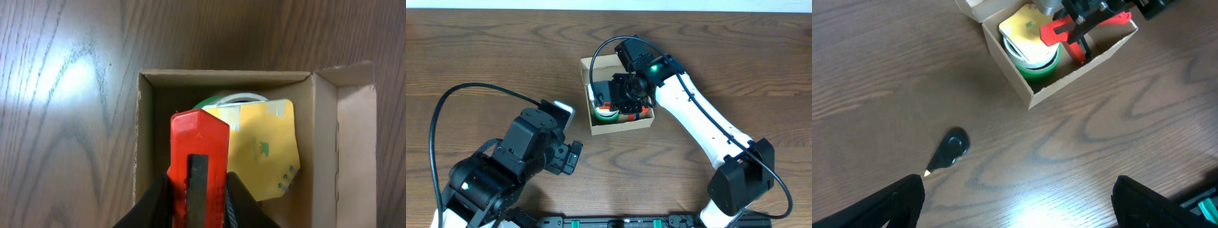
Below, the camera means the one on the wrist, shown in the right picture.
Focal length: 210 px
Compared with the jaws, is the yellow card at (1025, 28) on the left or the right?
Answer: Right.
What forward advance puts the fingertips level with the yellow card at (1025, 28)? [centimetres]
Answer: 26.1 cm.
